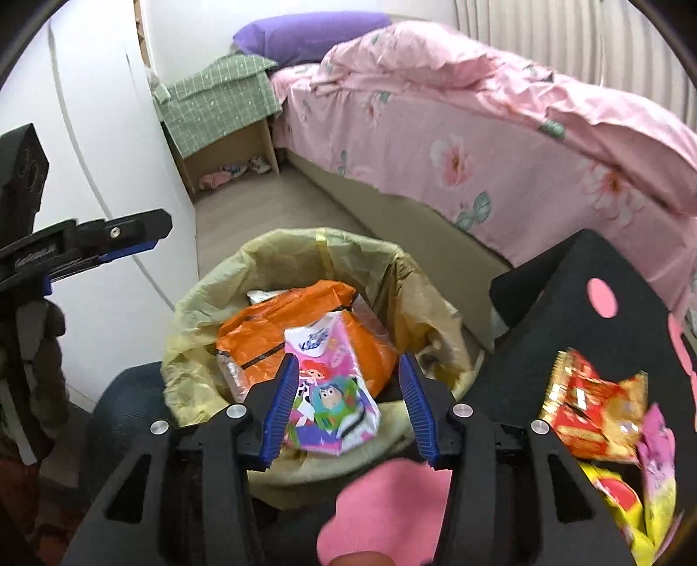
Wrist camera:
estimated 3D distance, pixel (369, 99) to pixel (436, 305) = 66.3 cm
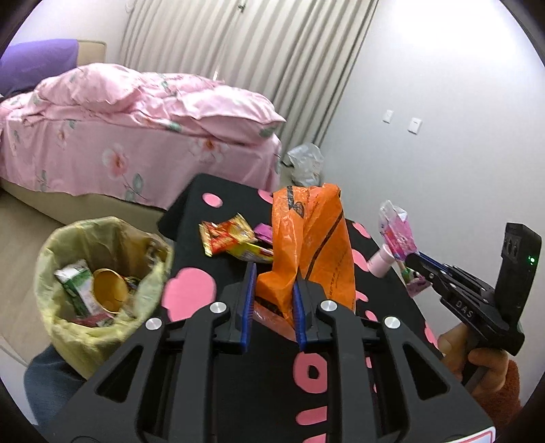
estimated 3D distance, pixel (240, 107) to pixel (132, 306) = 49.2 cm
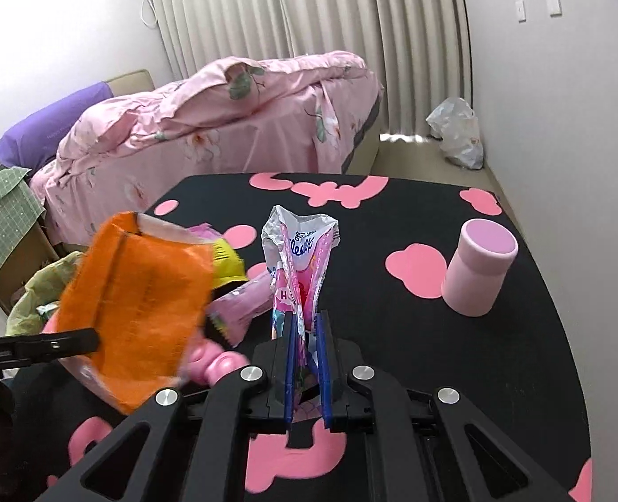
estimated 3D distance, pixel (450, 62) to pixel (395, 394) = 223.8 cm
